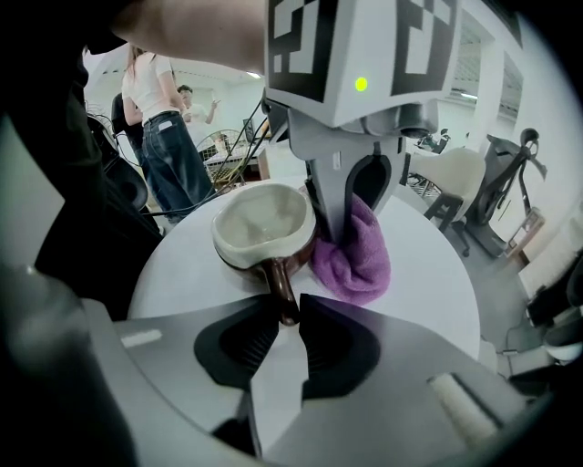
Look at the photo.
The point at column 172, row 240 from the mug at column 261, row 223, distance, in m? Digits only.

0.206

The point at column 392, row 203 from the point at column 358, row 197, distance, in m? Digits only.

0.167

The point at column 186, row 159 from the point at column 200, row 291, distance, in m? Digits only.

0.854

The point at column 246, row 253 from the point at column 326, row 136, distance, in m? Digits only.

0.092

